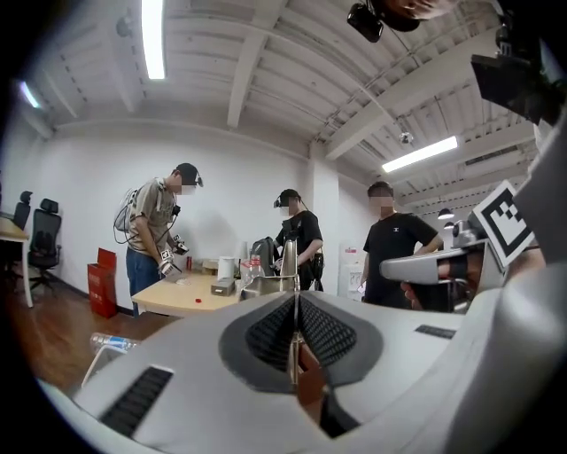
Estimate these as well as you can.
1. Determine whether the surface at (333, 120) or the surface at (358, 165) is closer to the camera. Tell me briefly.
Going with the surface at (333, 120).
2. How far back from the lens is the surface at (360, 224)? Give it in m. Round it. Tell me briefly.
2.6 metres.
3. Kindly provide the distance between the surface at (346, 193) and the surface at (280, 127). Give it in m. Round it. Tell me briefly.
Roughly 1.7 metres in a straight line.
